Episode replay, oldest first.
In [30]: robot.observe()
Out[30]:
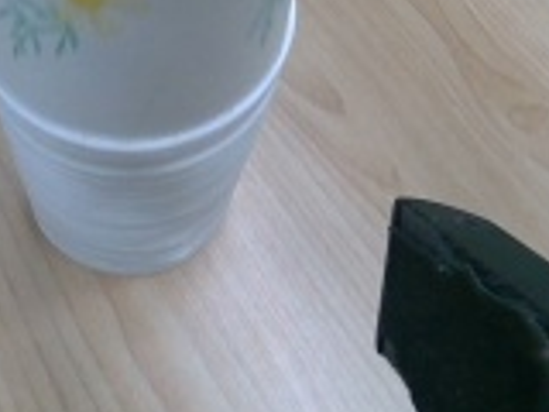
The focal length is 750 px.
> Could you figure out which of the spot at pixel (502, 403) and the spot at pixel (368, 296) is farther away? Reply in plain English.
Of the spot at pixel (502, 403) and the spot at pixel (368, 296), the one sitting further away is the spot at pixel (368, 296).
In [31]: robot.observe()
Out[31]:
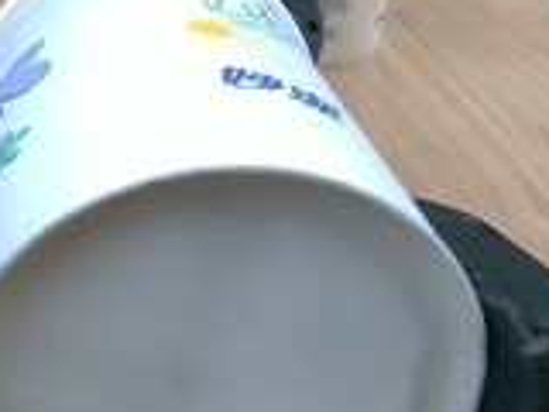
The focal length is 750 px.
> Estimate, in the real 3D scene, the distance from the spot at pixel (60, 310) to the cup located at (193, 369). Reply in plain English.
From the spot at pixel (60, 310) to the cup located at (193, 369) it is 1.4 cm.
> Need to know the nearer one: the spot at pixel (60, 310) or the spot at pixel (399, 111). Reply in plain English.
Looking at the spot at pixel (60, 310) and the spot at pixel (399, 111), what sits nearer the lens is the spot at pixel (60, 310).
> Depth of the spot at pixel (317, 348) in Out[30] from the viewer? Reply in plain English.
The spot at pixel (317, 348) in Out[30] appears at a camera distance of 25.8 cm.
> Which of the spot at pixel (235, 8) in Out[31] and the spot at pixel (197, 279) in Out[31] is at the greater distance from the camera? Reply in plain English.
Measured from the camera, the farther of the spot at pixel (235, 8) in Out[31] and the spot at pixel (197, 279) in Out[31] is the spot at pixel (235, 8) in Out[31].
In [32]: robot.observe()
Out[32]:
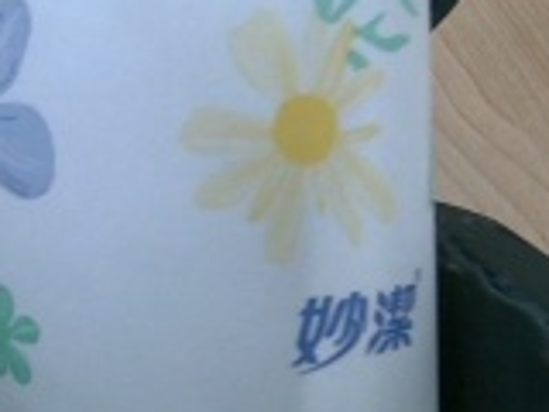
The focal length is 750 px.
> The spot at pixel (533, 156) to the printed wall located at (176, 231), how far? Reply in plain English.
The straight-line distance between the spot at pixel (533, 156) and the printed wall located at (176, 231) is 18.7 cm.
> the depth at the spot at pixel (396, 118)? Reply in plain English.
The estimated depth of the spot at pixel (396, 118) from the camera is 6.8 cm.
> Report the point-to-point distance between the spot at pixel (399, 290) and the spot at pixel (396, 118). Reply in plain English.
The actual distance between the spot at pixel (399, 290) and the spot at pixel (396, 118) is close to 1.6 cm.
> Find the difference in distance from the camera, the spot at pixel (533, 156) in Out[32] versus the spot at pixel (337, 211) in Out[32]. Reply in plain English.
Measured from the camera, the spot at pixel (533, 156) in Out[32] sits behind the spot at pixel (337, 211) in Out[32] by 16.4 cm.
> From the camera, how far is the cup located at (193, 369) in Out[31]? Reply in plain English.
The scene depth at the cup located at (193, 369) in Out[31] is 7.2 cm.
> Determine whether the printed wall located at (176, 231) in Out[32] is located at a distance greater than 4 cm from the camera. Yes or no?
Yes.
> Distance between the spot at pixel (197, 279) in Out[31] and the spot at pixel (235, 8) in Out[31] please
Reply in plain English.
Between the spot at pixel (197, 279) in Out[31] and the spot at pixel (235, 8) in Out[31], the distance is 4.1 cm.
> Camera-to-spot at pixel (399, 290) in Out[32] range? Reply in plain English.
The range from the camera to the spot at pixel (399, 290) in Out[32] is 7.2 cm.
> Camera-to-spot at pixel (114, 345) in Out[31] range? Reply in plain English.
The depth of the spot at pixel (114, 345) in Out[31] is 6.9 cm.
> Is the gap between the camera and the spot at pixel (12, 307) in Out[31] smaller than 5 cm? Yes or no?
No.
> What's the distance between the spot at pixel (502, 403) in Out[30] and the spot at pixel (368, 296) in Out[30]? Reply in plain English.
The distance of the spot at pixel (502, 403) in Out[30] from the spot at pixel (368, 296) in Out[30] is about 18.8 cm.
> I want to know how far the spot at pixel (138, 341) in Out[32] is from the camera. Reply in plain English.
The camera sees the spot at pixel (138, 341) in Out[32] at a depth of 6.2 cm.
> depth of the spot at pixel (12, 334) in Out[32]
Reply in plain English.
Relative to the camera, the spot at pixel (12, 334) in Out[32] sits at a depth of 6.4 cm.
